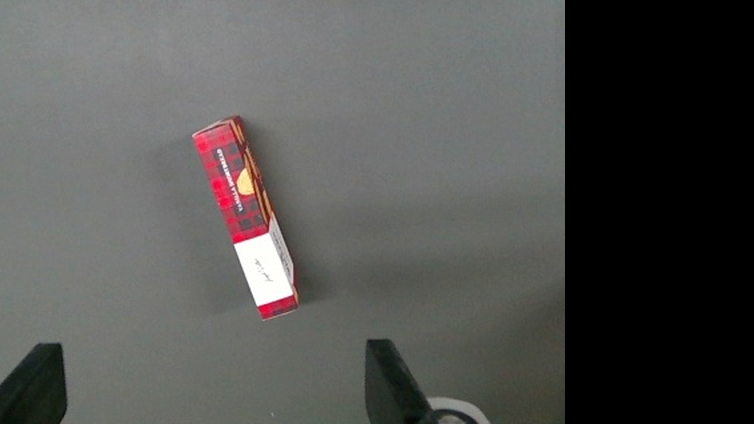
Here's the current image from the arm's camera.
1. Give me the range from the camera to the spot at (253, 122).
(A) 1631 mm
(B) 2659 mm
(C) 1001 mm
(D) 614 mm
D
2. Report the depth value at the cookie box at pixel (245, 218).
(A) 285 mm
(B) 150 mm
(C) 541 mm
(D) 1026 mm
C
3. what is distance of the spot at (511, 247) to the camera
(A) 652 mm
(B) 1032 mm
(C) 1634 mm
A
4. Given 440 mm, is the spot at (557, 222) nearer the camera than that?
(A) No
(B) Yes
A
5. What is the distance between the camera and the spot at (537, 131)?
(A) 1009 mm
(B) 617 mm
B
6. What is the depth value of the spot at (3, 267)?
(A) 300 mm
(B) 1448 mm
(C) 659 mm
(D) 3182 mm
C
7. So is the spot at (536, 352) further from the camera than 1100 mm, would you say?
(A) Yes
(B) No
B
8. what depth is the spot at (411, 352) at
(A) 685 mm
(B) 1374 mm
A
